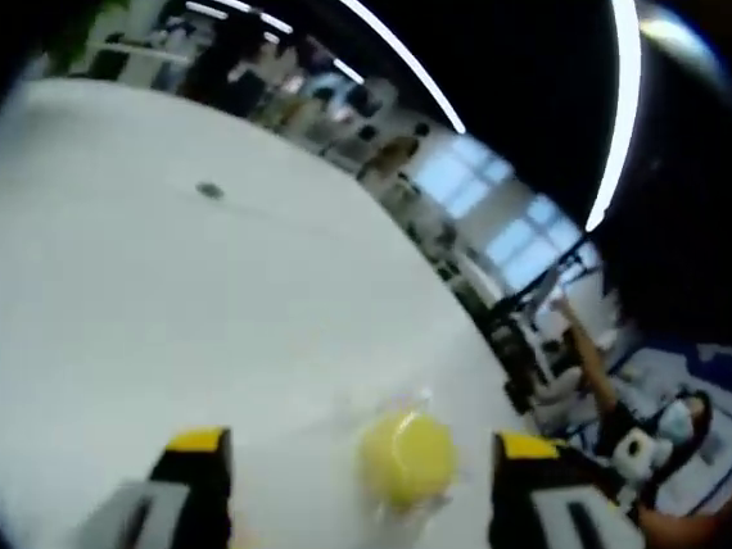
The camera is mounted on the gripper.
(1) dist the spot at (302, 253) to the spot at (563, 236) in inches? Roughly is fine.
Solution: 175in
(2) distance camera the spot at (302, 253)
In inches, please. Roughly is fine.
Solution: 14in
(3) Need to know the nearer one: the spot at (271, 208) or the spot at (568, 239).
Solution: the spot at (271, 208)
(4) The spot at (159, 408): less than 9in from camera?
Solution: yes
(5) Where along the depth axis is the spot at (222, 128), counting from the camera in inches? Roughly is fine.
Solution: 20in
